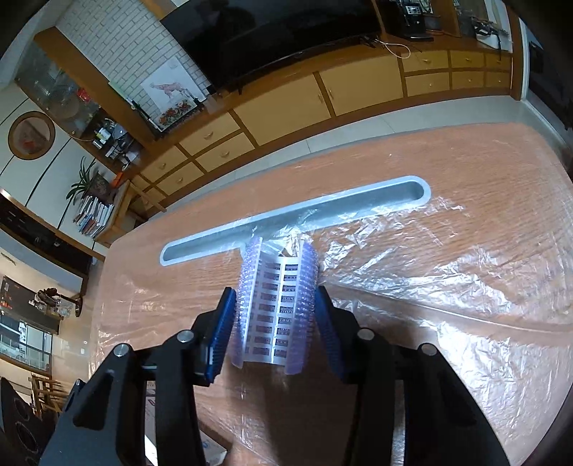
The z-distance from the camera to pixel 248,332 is 10.8 cm.
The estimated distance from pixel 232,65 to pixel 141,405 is 151.7 cm.
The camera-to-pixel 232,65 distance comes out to 102.0 cm.
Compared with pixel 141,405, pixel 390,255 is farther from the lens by 7.2 cm.
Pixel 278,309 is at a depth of 11.5 cm.
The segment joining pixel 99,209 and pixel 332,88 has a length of 178.6 cm.
